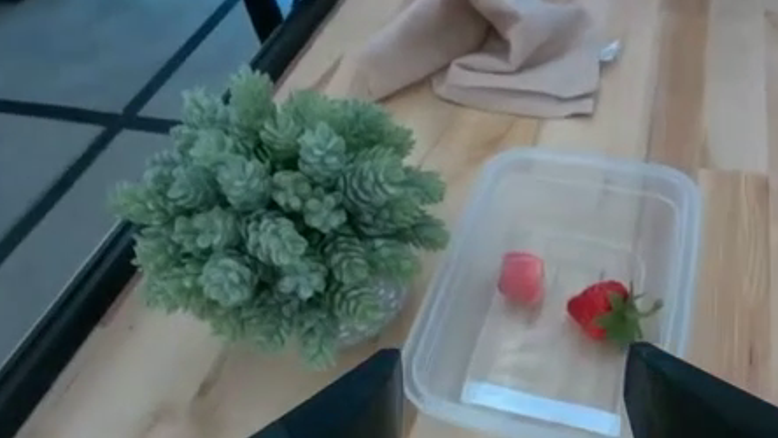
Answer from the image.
left or right of the gripper, the small strawberry at [603, 309]?
=> right
I'm aiming for the green spiky plant at [284, 214]: left or right from here?
=> left
vertical offset of the beige cloth at [484, 44] from the tool axis in the end effector's frame (cm)?
=> up 7.3
What is the depth gap between the gripper fingertips and the small strawberry at [603, 309], along the approach direction only (cm)? Just the number.
=> 17.7
